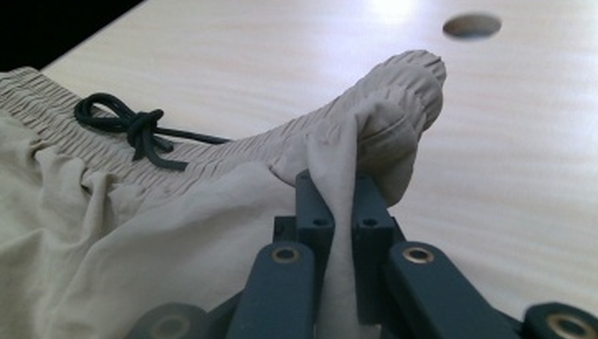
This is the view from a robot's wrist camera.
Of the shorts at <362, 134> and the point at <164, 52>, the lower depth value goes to the shorts at <362, 134>.
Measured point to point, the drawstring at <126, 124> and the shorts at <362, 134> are 7.9 inches apart.
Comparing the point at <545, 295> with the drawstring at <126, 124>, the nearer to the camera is the point at <545, 295>.
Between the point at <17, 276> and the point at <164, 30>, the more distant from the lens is the point at <164, 30>.
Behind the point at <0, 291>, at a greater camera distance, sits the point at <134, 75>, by 9.4 inches.
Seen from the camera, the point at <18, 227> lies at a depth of 9.0 inches.
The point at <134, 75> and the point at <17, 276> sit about 11.6 inches from each other.
